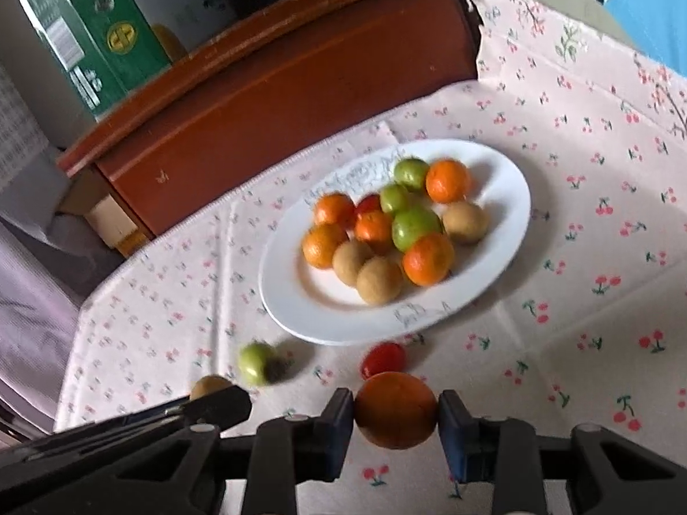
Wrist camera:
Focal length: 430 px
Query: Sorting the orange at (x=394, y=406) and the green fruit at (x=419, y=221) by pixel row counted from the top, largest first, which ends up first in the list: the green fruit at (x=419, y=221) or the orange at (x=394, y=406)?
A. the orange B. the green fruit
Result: A
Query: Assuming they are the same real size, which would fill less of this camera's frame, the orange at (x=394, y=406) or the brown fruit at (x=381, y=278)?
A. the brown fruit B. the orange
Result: A
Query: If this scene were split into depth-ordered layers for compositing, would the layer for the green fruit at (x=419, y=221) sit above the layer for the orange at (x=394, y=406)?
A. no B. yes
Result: A
